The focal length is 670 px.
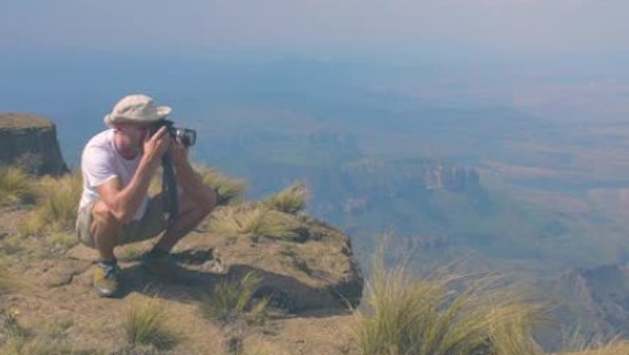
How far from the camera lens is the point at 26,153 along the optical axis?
14006mm

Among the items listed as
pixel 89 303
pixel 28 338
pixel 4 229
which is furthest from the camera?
pixel 4 229

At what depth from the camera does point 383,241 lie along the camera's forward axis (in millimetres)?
6305

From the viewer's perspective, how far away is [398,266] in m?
5.97

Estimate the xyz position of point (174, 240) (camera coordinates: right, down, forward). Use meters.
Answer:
(-1.48, 0.66, 6.93)

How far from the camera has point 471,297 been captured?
18.8 ft

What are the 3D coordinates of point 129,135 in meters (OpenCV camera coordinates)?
(-1.73, -0.40, 6.11)

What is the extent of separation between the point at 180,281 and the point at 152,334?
5.01ft

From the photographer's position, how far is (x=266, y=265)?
7.24m

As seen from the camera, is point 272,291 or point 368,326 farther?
point 272,291

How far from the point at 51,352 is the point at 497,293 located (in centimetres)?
372

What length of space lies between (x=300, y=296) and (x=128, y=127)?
2.41m

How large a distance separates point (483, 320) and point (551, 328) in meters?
2.45

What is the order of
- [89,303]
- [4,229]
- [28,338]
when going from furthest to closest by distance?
[4,229] > [89,303] > [28,338]

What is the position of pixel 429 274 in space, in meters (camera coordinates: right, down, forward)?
(1.03, 0.88, 6.16)

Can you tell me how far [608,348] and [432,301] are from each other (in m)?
1.35

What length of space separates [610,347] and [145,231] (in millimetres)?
4305

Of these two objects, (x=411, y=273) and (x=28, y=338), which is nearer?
(x=28, y=338)

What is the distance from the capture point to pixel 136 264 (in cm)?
689

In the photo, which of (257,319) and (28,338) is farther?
(257,319)

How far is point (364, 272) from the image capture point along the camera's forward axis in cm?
909

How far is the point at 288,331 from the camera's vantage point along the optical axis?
5927 mm

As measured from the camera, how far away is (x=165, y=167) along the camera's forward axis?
255 inches
